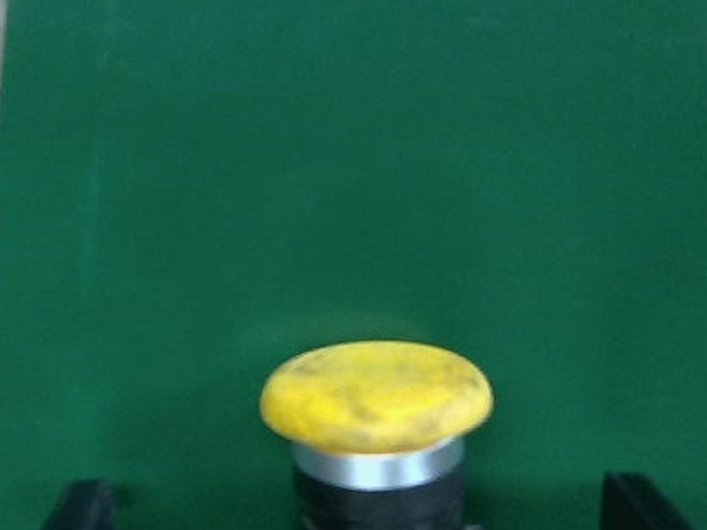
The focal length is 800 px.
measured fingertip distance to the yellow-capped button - 4.0 cm
